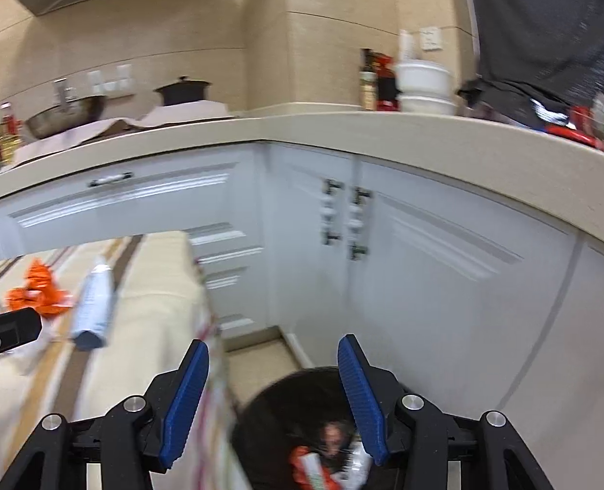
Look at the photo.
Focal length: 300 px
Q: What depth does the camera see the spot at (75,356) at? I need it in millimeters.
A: About 186 millimeters
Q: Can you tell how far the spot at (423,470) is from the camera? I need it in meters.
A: About 0.049 meters
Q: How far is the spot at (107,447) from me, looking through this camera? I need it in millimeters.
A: About 48 millimeters
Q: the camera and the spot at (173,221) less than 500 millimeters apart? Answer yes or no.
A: No
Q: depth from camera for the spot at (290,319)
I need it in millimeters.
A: About 870 millimeters
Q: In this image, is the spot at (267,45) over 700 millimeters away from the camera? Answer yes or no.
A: Yes
